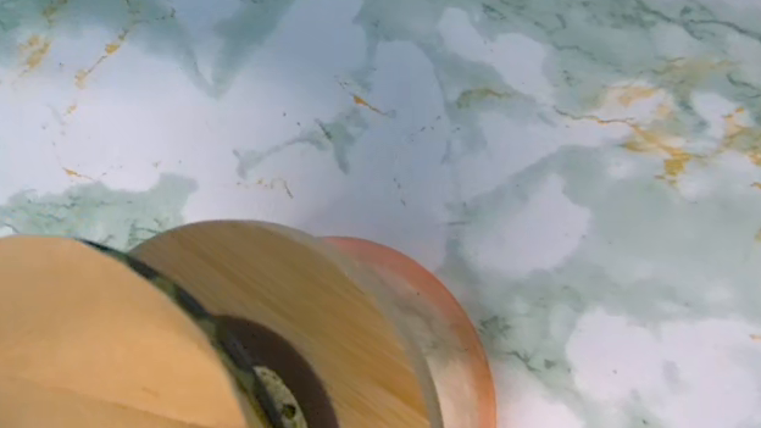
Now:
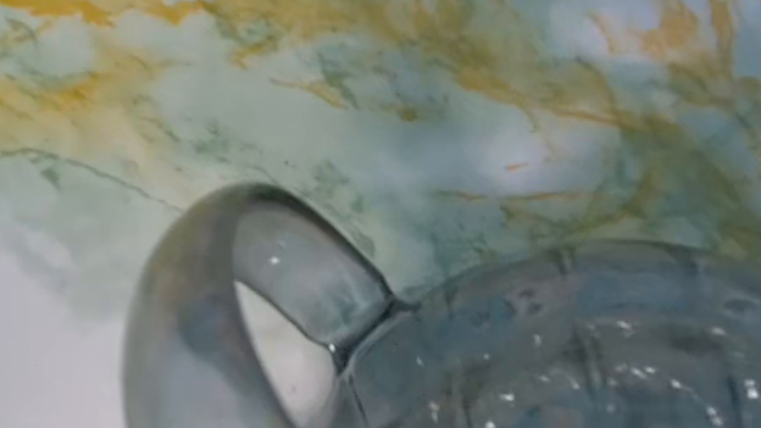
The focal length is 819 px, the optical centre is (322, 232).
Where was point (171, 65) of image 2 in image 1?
out of view
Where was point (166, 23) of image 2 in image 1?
out of view
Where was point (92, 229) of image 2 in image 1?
out of view
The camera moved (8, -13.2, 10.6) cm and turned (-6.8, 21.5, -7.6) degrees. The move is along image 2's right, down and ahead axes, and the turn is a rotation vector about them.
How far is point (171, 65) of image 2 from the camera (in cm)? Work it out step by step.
Match in image 1: out of view, so can't triangulate
Estimated depth ~ 14.6 cm
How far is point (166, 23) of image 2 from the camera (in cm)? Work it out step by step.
Match in image 1: out of view, so can't triangulate
Estimated depth ~ 14.5 cm
